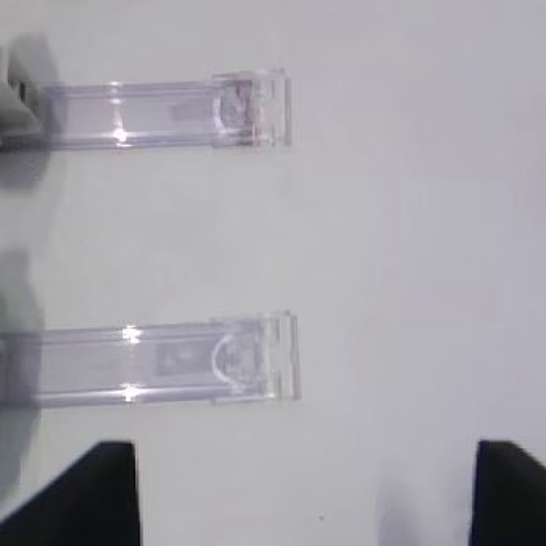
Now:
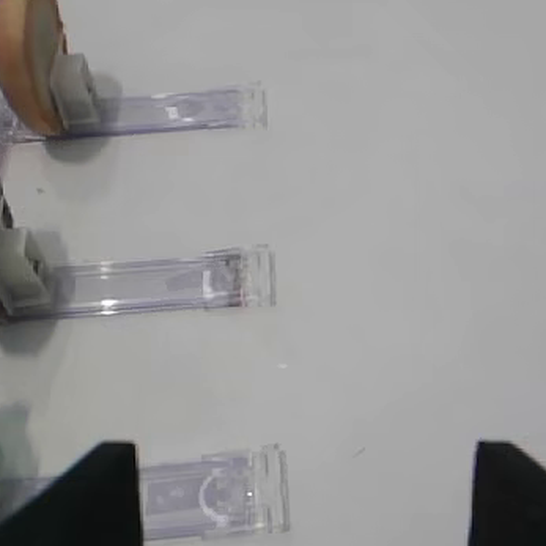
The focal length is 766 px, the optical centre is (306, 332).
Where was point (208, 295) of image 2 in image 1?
[217, 130]
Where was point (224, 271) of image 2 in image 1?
[233, 100]
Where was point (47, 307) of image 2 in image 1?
[39, 137]
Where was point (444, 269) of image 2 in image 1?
[481, 108]
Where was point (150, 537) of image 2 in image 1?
[159, 398]
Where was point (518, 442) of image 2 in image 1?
[540, 316]
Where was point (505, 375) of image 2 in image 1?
[536, 239]
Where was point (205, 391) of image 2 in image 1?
[213, 244]
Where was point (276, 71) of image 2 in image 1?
out of view
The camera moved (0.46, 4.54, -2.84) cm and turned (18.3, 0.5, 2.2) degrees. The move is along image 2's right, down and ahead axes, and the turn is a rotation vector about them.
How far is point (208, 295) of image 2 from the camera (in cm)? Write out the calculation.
Match in image 1: (217, 130)
Lens distortion: small
Without the rotation = (217, 130) rotated by (-18.3, -0.5, -2.2) degrees = (210, 383)
Shift in y = 383 − 295 = 88 px
Pixels from centre = 383 − 332 = 51 px
Depth = (focal length × move down − pixels from centre × move ahead) / shift = (766 × 4.54 − 51 × (-2.84)) / 88 = (3477.64 − (-144.84)) / 88 = 3622.48 / 88 = 41.2 cm
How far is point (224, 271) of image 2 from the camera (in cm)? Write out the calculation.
Match in image 1: (233, 100)
Lens distortion: small
Without the rotation = (233, 100) rotated by (-18.3, -0.5, -2.2) degrees = (226, 354)
Shift in y = 354 − 271 = 83 px
Pixels from centre = 354 − 332 = 22 px
Depth = (focal length × move down − pixels from centre × move ahead) / shift = (766 × 4.54 − 22 × (-2.84)) / 83 = (3477.64 − (-62.48)) / 83 = 3540.12 / 83 = 42.7 cm
